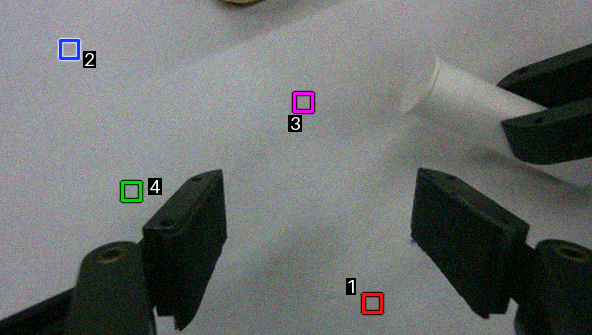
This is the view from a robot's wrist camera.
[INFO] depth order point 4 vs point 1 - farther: Point 4
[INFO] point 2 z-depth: 204 millimeters
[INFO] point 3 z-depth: 175 millimeters
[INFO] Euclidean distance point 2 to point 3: 167 millimeters
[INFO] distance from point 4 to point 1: 122 millimeters
